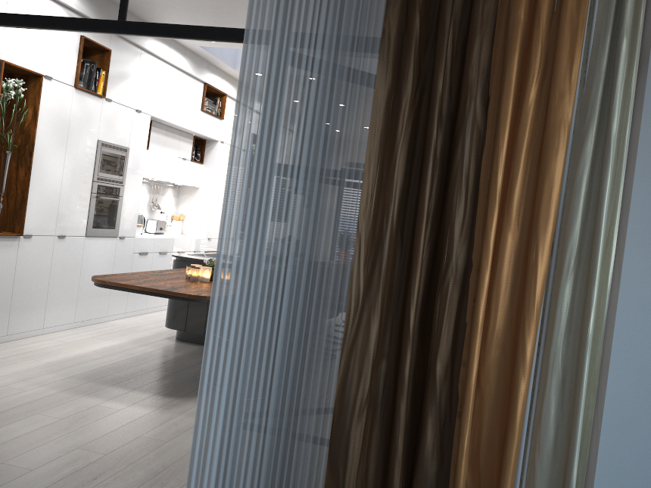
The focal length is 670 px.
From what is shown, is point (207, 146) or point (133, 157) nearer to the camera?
point (133, 157)

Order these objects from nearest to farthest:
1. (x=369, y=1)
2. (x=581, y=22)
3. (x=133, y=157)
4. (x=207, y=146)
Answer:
(x=581, y=22) < (x=369, y=1) < (x=133, y=157) < (x=207, y=146)

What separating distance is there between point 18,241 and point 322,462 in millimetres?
4638

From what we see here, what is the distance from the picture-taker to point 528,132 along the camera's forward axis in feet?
6.98

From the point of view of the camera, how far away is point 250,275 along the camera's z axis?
2.41 m

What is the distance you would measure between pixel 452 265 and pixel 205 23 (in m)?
1.45

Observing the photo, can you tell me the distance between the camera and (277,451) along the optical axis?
2.40 m

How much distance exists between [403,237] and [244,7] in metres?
1.21

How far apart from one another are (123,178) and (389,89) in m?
5.85

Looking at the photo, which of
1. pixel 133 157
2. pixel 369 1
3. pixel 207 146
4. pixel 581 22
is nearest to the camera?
pixel 581 22

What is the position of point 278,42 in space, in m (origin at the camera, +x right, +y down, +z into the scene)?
(-0.17, -0.72, 2.39)

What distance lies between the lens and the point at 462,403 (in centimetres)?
217

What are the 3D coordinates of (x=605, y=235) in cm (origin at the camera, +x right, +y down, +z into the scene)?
(89, -3, 211)

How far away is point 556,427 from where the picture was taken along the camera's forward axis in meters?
2.11

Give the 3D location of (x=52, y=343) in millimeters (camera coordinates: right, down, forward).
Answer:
(-2490, 904, 6233)

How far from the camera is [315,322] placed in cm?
235

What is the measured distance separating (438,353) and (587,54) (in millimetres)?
1073

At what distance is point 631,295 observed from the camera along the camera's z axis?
2.14m

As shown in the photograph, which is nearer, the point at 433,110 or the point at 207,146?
the point at 433,110

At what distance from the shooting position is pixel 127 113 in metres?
7.40

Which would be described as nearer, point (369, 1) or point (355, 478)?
point (355, 478)

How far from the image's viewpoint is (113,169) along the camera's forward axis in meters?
7.52

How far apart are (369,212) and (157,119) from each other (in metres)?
6.51
